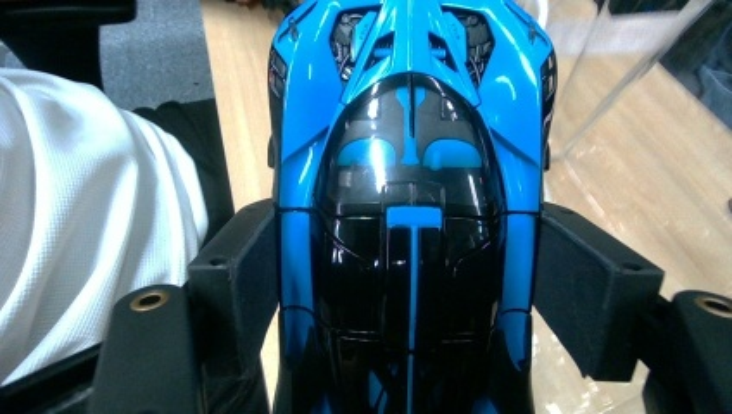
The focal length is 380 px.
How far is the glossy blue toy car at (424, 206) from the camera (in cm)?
8.0
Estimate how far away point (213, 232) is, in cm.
34.8
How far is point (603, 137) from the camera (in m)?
0.45
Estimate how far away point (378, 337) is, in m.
0.07
